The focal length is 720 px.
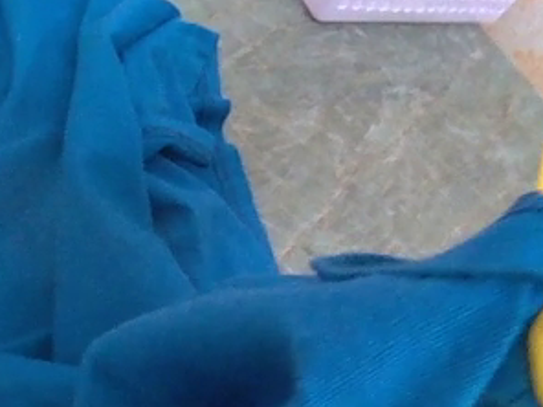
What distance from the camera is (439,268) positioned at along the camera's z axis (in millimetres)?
87

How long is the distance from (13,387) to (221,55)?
0.928ft

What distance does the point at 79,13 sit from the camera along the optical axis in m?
0.390

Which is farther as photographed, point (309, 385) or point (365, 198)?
point (365, 198)

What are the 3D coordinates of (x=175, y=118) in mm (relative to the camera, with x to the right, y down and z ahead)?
(-50, -43, 384)

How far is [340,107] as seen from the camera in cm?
51.4

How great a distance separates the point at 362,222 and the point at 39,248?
207mm

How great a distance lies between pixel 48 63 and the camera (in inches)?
14.61

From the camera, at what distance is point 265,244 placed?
0.401m

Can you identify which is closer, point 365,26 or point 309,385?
point 309,385

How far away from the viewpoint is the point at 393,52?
589mm

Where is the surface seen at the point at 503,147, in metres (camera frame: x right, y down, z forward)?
(0.187, -0.044, 0.584)

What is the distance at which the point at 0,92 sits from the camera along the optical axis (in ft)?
1.176

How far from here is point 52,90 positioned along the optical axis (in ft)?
1.191

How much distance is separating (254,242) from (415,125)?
0.216 metres

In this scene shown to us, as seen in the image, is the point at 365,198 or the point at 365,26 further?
the point at 365,26

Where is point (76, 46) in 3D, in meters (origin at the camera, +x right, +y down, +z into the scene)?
(-0.099, -0.078, 0.378)

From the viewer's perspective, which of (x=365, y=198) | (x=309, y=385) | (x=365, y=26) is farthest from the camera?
(x=365, y=26)

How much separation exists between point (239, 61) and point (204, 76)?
38 millimetres

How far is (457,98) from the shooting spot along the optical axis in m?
0.595

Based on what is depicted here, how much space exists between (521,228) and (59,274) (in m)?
0.250

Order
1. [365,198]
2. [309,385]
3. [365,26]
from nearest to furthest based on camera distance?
[309,385]
[365,198]
[365,26]
